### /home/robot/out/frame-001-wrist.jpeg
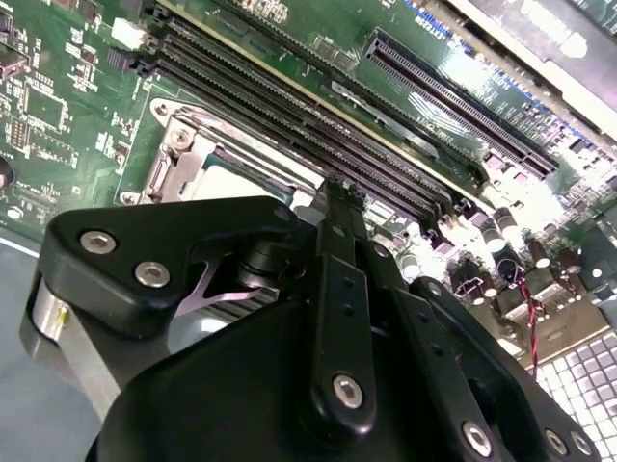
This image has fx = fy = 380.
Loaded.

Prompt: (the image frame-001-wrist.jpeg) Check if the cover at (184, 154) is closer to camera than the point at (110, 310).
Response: No

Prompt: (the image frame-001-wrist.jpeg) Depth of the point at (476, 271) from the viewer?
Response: 19.1 cm

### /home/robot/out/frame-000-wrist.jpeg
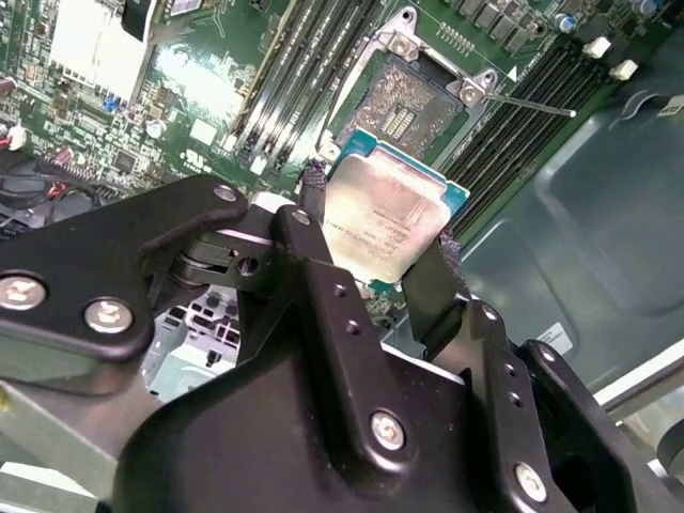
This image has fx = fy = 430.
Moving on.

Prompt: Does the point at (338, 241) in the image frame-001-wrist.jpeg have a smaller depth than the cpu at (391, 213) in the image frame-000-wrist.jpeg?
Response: Yes

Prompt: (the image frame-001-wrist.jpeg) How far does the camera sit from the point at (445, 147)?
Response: 15.1 cm

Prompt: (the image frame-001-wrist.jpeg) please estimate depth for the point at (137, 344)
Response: 7.0 cm

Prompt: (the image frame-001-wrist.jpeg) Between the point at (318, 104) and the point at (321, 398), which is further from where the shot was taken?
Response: The point at (318, 104)

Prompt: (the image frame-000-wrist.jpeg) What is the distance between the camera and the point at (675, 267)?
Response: 16.1 cm

